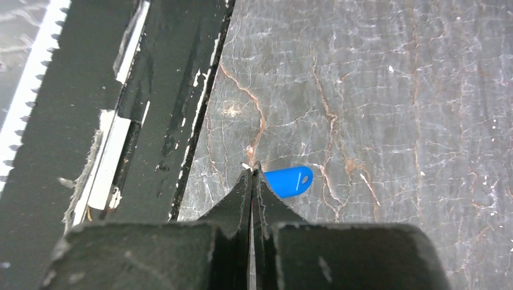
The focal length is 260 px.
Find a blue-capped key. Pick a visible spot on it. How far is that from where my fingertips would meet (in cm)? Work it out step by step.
Where the fingertips would meet: at (252, 175), depth ≈ 15.0 cm
Blue-capped key: at (290, 181), depth ≈ 19.9 cm
Ahead = object depth - fingertip depth = 19.9 - 15.0 = 4.9 cm
Right of the fingertips ≈ 2.8 cm
Down from the fingertips ≈ 1.0 cm
Total distance = √(ahead² + right² + down²) = √(4.9² + 2.8² + 1.0²) = 5.7 cm
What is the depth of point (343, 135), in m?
0.236
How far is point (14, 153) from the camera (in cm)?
18.1
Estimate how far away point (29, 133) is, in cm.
18.4
